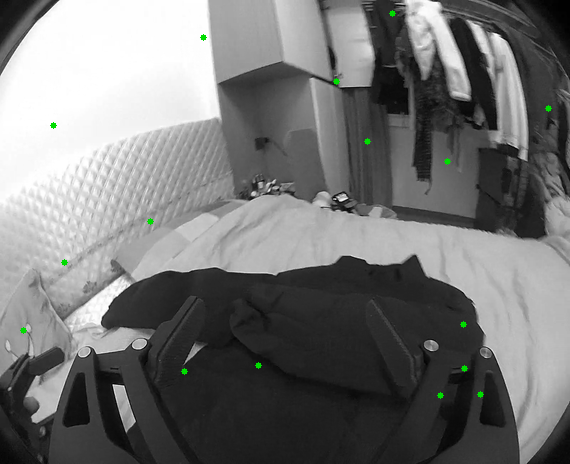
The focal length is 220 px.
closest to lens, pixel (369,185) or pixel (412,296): pixel (412,296)
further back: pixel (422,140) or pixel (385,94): pixel (385,94)
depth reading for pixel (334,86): 147.3 cm
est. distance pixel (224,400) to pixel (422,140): 148.6 cm
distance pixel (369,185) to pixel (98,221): 217.8 cm
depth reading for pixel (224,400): 27.1 cm
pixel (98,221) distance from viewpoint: 63.9 cm
